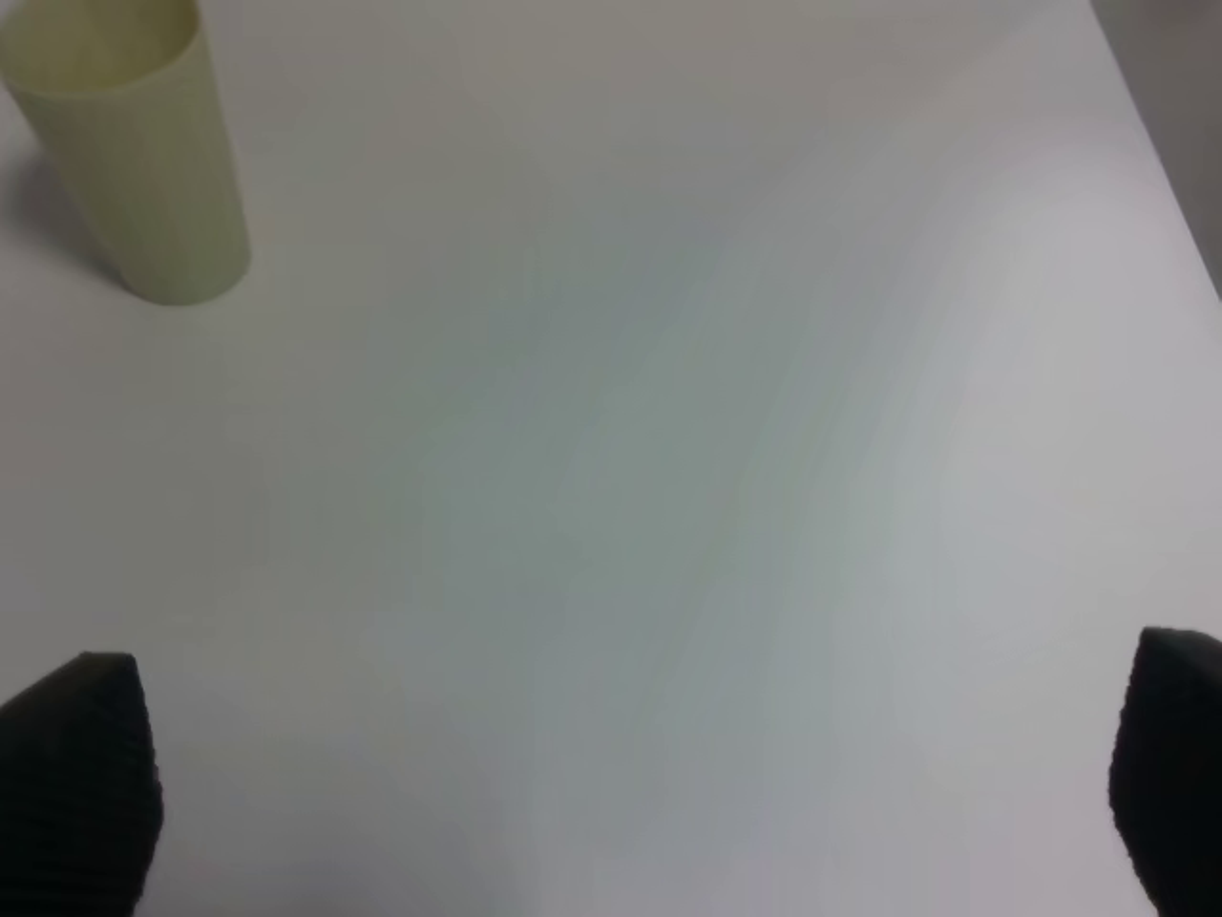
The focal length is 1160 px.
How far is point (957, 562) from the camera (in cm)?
43.0
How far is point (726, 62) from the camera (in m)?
0.612
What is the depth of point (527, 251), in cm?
51.3
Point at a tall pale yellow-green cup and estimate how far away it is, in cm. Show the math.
Position in the image: (134, 163)
Endpoints: (52, 165), (225, 125)
Size in pixels = √((225 - 52)² + (165 - 125)²) = 178 px
Physical size ≈ 5.9 cm
Distance = focal length × physical size / size in pixels = 1160 × 5.9 / 178 = 38.4 cm
